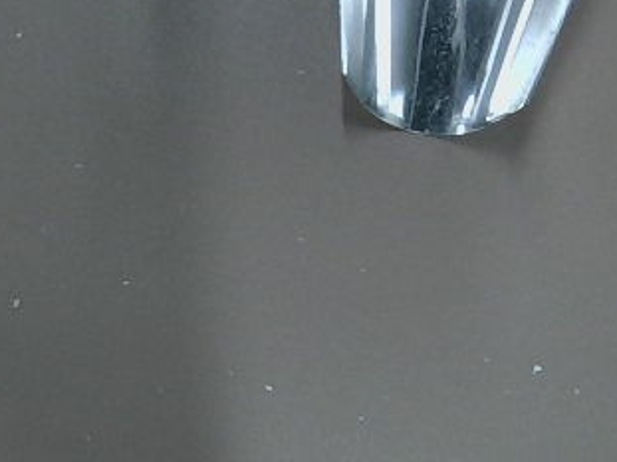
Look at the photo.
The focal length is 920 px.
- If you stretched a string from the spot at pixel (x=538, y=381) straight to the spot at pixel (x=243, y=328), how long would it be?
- 11.5 centimeters
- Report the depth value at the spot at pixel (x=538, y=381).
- 35.0 centimeters
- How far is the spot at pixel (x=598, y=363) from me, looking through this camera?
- 35.0 centimeters
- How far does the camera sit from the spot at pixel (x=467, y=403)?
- 35.0 centimeters
